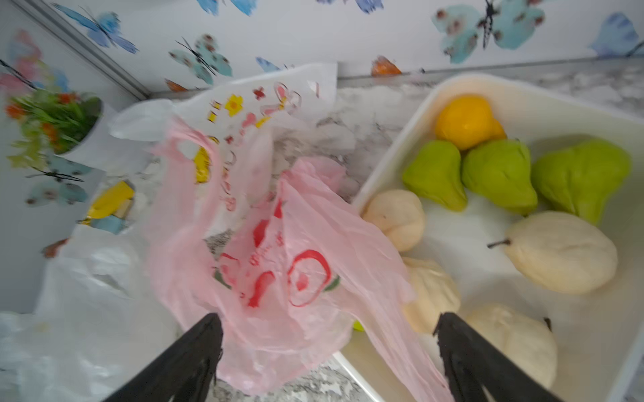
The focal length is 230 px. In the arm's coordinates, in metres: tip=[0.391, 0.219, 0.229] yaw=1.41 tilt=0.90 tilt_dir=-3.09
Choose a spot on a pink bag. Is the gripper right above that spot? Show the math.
Pink bag: at (309, 271)
Spot straight below the gripper: (357, 317)
Gap right in the picture ≈ -0.042 m
Gap up in the picture ≈ 0.036 m
Picture right, in the arm's axes = (cos(yaw), sin(yaw)) = (cos(1.41), sin(1.41)) = (0.160, 0.987)
Picture up, in the arm's axes = (-sin(yaw), cos(yaw)) = (-0.987, 0.160)
Move = gap right × picture right + gap up × picture up = -0.042 × (0.160, 0.987) + 0.036 × (-0.987, 0.160) = (-0.042, -0.036) m
Goal = tip + move = (0.391, 0.219) + (-0.042, -0.036) = (0.349, 0.183) m
Length of the move = √((-0.042)² + (-0.036)²) = 0.055 m
Lined up (within 0.02 m)? 0.055 ≥ 0.02, so no
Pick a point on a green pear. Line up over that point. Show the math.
Green pear: at (432, 175)
Spot straight below the gripper: (357, 317)
Gap right in the picture ≈ 0.090 m
Gap up in the picture ≈ 0.143 m
Picture right, in the arm's axes = (cos(yaw), sin(yaw)) = (cos(1.41), sin(1.41)) = (0.160, 0.987)
Picture up, in the arm's axes = (-sin(yaw), cos(yaw)) = (-0.987, 0.160)
Move = gap right × picture right + gap up × picture up = 0.090 × (0.160, 0.987) + 0.143 × (-0.987, 0.160) = (-0.127, 0.112) m
Goal = tip + move = (0.391, 0.219) + (-0.127, 0.112) = (0.264, 0.331) m
Length of the move = √((-0.127)² + 0.112²) = 0.169 m
Lined up already (within 0.02 m)? 0.169 ≥ 0.02, so no
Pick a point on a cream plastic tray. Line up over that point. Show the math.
Cream plastic tray: at (584, 373)
Spot straight below the gripper: (357, 317)
Gap right in the picture ≈ 0.192 m
Gap up in the picture ≈ -0.043 m
Picture right, in the arm's axes = (cos(yaw), sin(yaw)) = (cos(1.41), sin(1.41)) = (0.160, 0.987)
Picture up, in the arm's axes = (-sin(yaw), cos(yaw)) = (-0.987, 0.160)
Move = gap right × picture right + gap up × picture up = 0.192 × (0.160, 0.987) + (-0.043) × (-0.987, 0.160) = (0.073, 0.183) m
Goal = tip + move = (0.391, 0.219) + (0.073, 0.183) = (0.464, 0.402) m
Length of the move = √(0.073² + 0.183²) = 0.197 m
Lined up already (within 0.02 m)? 0.197 ≥ 0.02, so no
